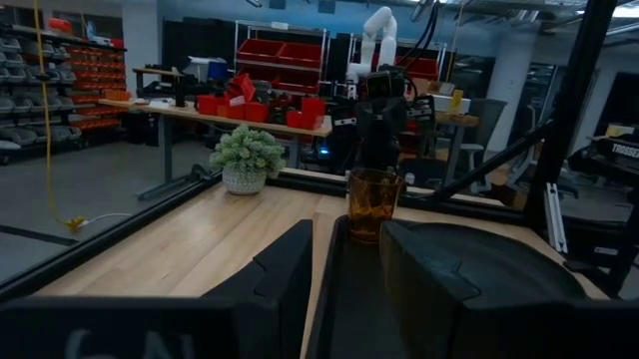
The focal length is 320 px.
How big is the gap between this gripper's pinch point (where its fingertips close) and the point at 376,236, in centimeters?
45.3

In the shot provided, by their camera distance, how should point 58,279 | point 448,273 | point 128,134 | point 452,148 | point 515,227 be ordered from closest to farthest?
point 448,273
point 58,279
point 515,227
point 452,148
point 128,134

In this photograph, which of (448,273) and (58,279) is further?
(58,279)

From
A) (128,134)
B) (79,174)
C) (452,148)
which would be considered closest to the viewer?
(452,148)

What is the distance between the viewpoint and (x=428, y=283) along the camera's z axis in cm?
7.1

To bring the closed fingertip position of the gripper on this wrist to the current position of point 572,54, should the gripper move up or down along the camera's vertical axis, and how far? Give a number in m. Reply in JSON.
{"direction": "up", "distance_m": 0.268}

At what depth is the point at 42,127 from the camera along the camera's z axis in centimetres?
356.6

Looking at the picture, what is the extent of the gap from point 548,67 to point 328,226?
568.6cm

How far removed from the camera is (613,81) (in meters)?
4.511

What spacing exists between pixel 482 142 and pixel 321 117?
3.931 feet

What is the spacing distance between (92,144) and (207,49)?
210.2 centimetres

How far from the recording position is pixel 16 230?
6.830 ft

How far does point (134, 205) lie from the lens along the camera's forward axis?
2.622 m

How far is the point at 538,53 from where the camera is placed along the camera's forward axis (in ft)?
15.668

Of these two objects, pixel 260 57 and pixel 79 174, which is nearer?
pixel 79 174

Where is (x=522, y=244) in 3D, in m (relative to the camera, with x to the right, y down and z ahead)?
(0.349, 0.108, 0.557)

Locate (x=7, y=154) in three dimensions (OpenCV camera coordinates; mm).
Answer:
(-3158, -286, 3215)

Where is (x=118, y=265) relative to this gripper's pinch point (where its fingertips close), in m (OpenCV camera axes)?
(-0.268, 0.086, 0.296)

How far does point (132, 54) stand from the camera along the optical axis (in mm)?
4929

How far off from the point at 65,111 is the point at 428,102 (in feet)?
14.762

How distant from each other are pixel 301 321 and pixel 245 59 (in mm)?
4953

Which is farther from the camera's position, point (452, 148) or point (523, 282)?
point (452, 148)

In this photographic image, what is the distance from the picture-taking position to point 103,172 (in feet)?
10.754

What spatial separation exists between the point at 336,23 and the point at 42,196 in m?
4.054

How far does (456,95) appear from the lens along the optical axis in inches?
83.01

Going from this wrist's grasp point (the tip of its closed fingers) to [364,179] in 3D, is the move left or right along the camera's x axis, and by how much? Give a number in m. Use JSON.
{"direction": "right", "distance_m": 0.067}

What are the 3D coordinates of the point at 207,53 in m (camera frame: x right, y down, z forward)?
(-1.746, -1.967, 4.890)
